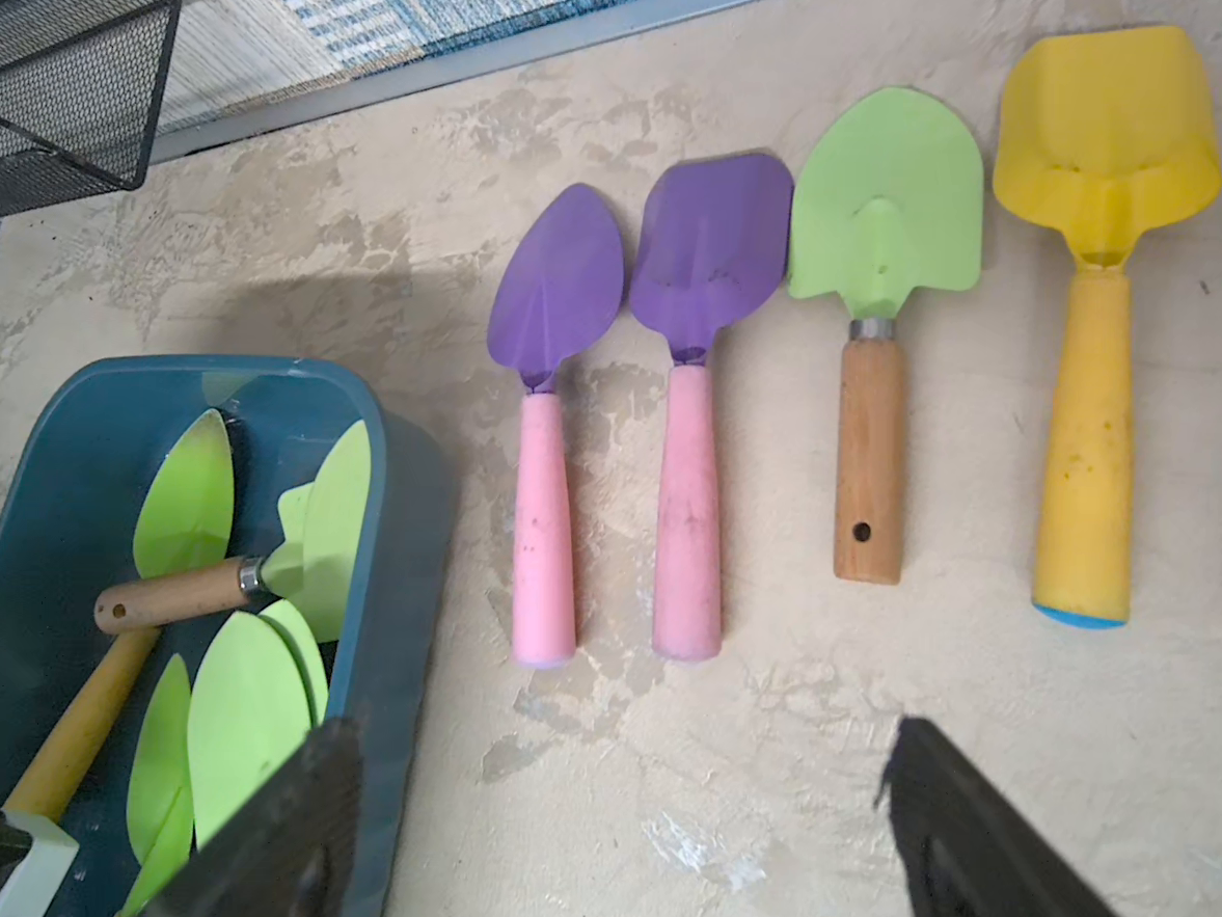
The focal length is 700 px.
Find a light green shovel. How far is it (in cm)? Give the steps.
Pixel: (890, 185)
Edges: (870, 580), (892, 87)
Size in pixels = √((892 - 870)² + (580 - 87)²) = 493 px
Physical size ≈ 19.2 cm
Distance from the camera = focal length × physical size / size in pixels = 700 × 19.2 / 493 = 27.3 cm
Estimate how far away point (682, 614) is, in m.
0.252
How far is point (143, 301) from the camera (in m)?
0.488
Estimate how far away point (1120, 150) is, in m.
0.233
